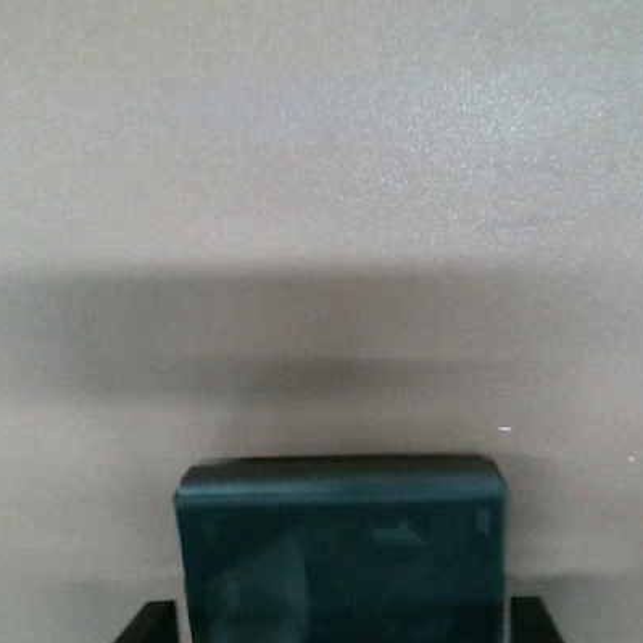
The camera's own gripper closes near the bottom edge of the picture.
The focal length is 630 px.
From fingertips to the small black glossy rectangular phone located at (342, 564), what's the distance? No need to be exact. Estimated at 4 cm.
